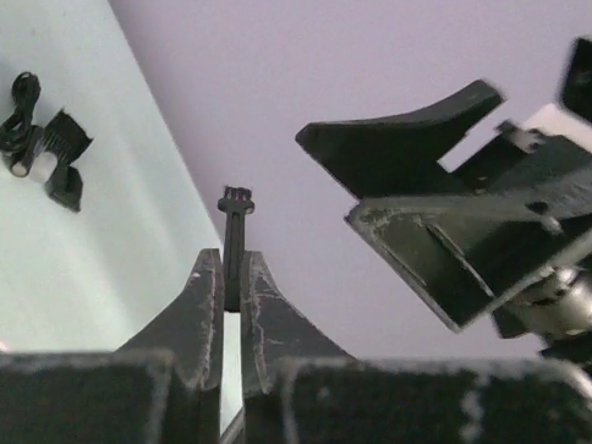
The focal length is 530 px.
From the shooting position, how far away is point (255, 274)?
0.12 meters

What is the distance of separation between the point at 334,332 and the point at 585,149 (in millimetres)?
659

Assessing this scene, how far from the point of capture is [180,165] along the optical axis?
828mm

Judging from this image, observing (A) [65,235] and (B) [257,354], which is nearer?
(B) [257,354]

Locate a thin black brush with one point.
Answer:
[235, 217]

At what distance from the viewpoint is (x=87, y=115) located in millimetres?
640

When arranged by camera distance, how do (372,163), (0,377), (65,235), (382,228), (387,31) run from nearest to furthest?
(0,377) < (382,228) < (372,163) < (65,235) < (387,31)

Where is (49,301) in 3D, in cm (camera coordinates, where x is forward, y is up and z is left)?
(46.2, -7.3, 22.5)

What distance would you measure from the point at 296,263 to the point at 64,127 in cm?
44.5

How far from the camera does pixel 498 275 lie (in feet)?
0.81

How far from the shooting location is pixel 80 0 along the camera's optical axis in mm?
744

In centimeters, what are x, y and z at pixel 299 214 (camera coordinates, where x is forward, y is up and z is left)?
(86.5, 1.3, -0.3)

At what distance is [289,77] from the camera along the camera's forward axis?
0.83m

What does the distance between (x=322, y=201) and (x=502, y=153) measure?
1.799 feet

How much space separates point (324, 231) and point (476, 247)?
2.018 ft

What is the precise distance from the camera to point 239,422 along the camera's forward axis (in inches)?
3.82

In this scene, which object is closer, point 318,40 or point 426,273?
point 426,273

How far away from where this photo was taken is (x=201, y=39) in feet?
2.82
